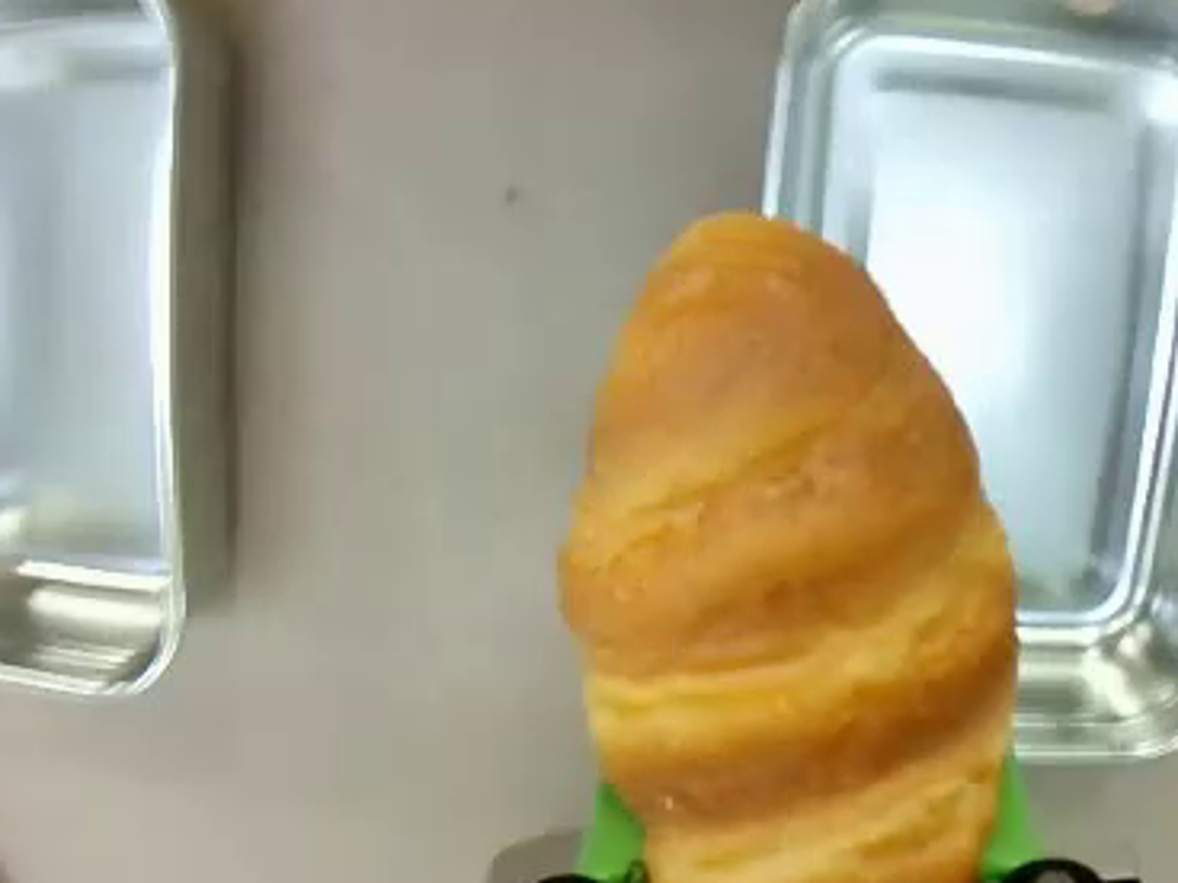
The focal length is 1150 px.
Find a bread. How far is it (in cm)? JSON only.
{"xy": [789, 567], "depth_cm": 10.4}
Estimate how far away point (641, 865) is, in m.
0.115
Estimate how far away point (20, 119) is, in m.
0.277
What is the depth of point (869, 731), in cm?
10.6
